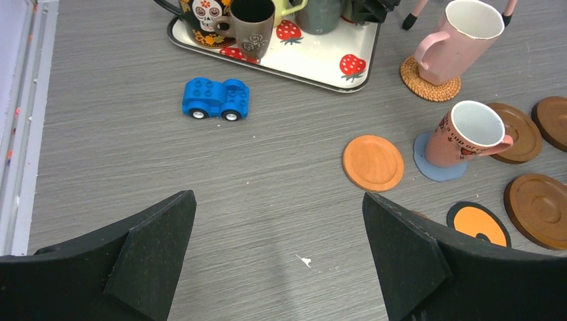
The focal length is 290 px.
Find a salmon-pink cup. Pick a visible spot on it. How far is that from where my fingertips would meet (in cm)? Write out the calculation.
Where the fingertips would meet: at (277, 197), depth: about 14.9 cm
Salmon-pink cup: at (475, 120), depth: about 37.7 cm
Forward = object depth - fingertip depth = 37.7 - 14.9 = 22.8 cm
Right of the fingertips: about 25.6 cm
Down from the fingertips: about -7.2 cm
Total distance = sqrt(forward^2 + right^2 + down^2) = sqrt(22.8^2 + 25.6^2 + (-7.2)^2) = 35.0 cm
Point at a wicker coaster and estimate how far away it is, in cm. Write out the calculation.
Location: (440, 93)
Opposite edges: (400, 69), (457, 94)
Apparent size = sqrt((457 - 400)^2 + (94 - 69)^2) = 62 px
Physical size: about 10.4 cm
Depth = focal length * physical size / apparent size = 290 * 10.4 / 62 = 48.6 cm
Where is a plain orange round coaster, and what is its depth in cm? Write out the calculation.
Location: (372, 160)
Opposite edges: (351, 141), (395, 185)
Apparent size = sqrt((395 - 351)^2 + (185 - 141)^2) = 62 px
Physical size: about 8.8 cm
Depth = focal length * physical size / apparent size = 290 * 8.8 / 62 = 41.2 cm
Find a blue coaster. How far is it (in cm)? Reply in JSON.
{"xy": [440, 174], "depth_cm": 42.2}
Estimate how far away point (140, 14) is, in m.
0.52
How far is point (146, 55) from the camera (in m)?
0.48
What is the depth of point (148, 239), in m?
0.10
